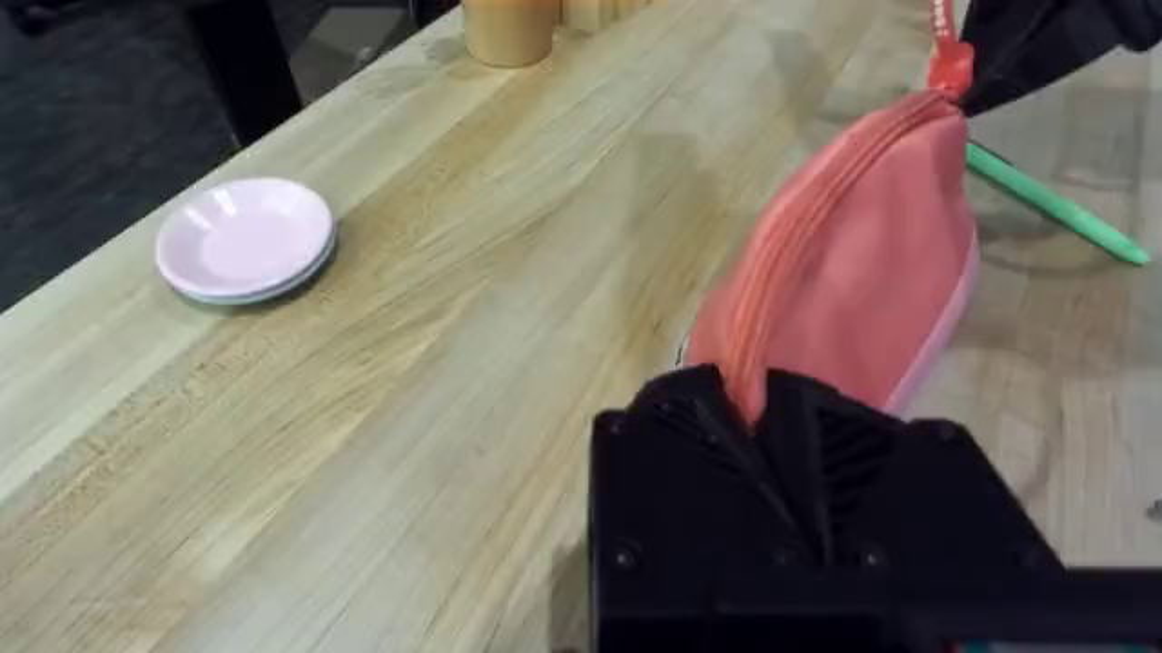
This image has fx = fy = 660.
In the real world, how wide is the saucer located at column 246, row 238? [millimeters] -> Around 82 mm.
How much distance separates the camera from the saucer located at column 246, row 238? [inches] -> Around 12.8 in.
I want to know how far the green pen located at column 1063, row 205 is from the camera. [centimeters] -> Around 35.4 cm.
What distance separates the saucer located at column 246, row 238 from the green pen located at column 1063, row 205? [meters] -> Around 0.425 m.
